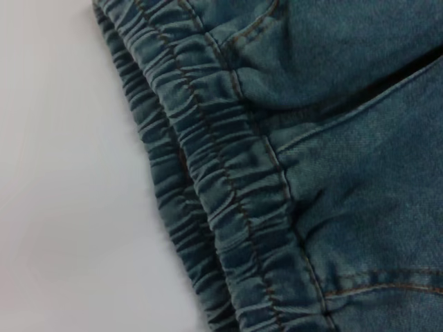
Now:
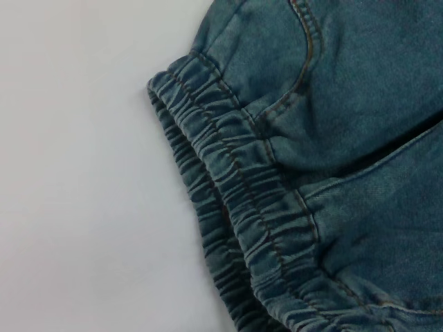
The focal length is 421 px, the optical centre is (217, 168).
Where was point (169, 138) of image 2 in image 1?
[118, 66]
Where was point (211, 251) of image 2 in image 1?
[166, 202]
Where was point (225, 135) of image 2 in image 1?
[185, 63]
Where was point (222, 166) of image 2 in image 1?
[179, 99]
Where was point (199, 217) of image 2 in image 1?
[151, 161]
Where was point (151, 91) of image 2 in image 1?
[97, 7]
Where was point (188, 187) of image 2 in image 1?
[139, 125]
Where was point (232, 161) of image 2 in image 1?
[191, 94]
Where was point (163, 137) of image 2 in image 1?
[111, 65]
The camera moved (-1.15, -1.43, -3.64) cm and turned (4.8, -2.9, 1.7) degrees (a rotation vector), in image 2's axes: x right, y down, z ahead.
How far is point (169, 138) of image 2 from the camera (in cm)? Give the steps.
Match in image 1: (118, 66)
Lens distortion: small
Without the rotation = (118, 66) rotated by (-4.8, 2.9, -1.7) degrees = (139, 106)
Disparity in y = 106 − 138 = -32 px
Pixels from centre = 106 − 168 = -62 px
Depth = (focal length × move down − pixels from centre × move ahead) / disparity = (421 × (-1.43) − (-62) × (-3.64)) / (-32) = (-602.03 − 225.68) / (-32) = -827.71 / (-32) = 25.9 cm
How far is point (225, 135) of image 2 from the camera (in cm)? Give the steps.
Match in image 1: (185, 63)
Lens distortion: small
Without the rotation = (185, 63) rotated by (-4.8, 2.9, -1.7) degrees = (204, 101)
Disparity in y = 101 − 135 = -34 px
Pixels from centre = 101 − 168 = -67 px
Depth = (focal length × move down − pixels from centre × move ahead) / disparity = (421 × (-1.43) − (-67) × (-3.64)) / (-34) = (-602.03 − 243.88) / (-34) = -845.91 / (-34) = 24.9 cm
